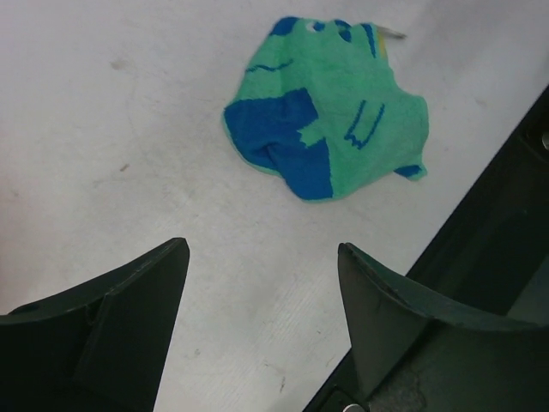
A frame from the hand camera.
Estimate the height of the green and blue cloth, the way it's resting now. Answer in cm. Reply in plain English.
It's 5.3cm tall.
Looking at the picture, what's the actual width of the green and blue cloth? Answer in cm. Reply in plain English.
I'd estimate 23.9cm.
